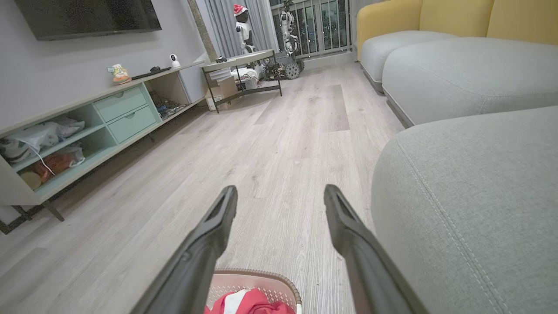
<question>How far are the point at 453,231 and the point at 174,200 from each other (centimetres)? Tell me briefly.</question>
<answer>109.3 centimetres</answer>
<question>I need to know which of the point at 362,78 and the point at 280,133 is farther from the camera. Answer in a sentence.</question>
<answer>The more distant is the point at 362,78.</answer>
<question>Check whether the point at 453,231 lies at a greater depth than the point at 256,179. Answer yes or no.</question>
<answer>No.</answer>
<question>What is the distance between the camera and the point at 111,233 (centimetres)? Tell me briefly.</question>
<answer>Around 96.0 centimetres.</answer>
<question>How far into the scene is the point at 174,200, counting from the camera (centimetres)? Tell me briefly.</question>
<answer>Depth: 107.3 centimetres.</answer>
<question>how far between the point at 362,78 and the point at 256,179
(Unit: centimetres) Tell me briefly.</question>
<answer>About 194.3 centimetres, straight-line.</answer>
